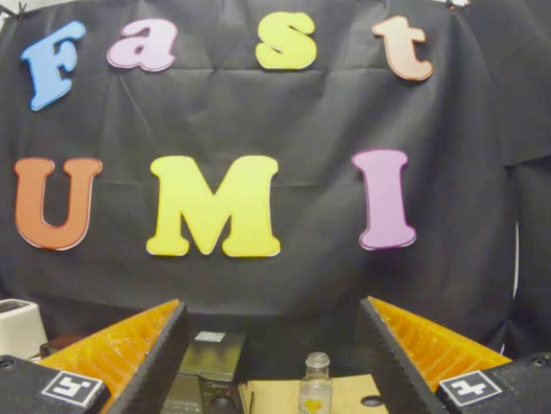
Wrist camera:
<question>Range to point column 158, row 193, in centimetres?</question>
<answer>87.5 centimetres</answer>
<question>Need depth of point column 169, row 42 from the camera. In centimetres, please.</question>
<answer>91.3 centimetres</answer>
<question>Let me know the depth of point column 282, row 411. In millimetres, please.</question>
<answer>564 millimetres</answer>
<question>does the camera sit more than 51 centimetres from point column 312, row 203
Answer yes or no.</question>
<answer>yes</answer>
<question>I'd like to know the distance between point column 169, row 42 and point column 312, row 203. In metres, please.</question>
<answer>0.731 metres</answer>
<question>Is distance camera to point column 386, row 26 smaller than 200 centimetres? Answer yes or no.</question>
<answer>yes</answer>
